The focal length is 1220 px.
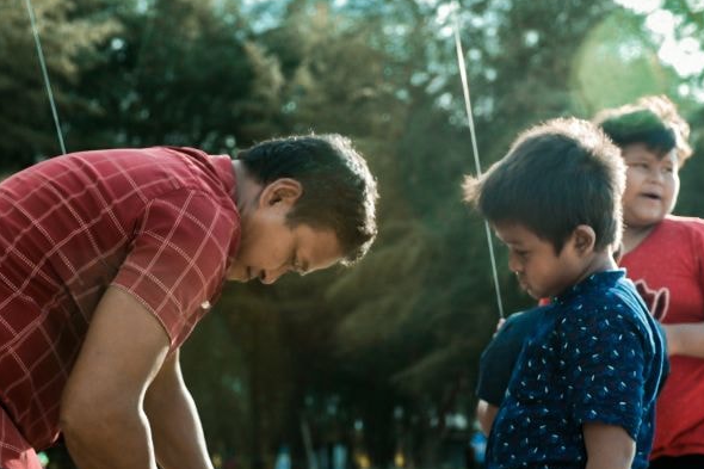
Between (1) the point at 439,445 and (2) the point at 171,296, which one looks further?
(1) the point at 439,445

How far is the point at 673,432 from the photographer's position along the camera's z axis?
3.07 m

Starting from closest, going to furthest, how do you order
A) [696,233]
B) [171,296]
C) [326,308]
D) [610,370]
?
[171,296] → [610,370] → [696,233] → [326,308]

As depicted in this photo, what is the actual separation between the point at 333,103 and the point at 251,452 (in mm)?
9386

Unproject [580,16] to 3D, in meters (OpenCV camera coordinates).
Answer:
(3.90, -3.72, 21.27)

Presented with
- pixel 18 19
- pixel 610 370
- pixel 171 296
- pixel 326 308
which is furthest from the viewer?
pixel 326 308

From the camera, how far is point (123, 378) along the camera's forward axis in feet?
5.72

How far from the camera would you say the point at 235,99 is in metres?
26.1

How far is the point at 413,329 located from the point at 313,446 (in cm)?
982

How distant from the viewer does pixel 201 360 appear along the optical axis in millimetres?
26782

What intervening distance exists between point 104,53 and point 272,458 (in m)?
10.8

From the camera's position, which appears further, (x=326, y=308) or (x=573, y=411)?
(x=326, y=308)

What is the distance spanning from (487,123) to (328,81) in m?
4.42

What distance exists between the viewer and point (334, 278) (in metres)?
26.0

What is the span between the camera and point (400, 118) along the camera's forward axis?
23102mm

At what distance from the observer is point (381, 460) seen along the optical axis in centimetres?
3342

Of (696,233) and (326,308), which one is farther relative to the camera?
(326,308)

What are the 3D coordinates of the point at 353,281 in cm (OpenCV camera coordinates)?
(3, 93, 2443)

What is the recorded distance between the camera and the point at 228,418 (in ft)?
91.8

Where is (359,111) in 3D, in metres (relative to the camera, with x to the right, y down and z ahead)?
(0.14, -2.38, 23.89)

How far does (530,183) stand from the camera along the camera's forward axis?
2354 millimetres

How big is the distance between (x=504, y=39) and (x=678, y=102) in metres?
3.17

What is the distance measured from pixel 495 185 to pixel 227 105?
2386 cm
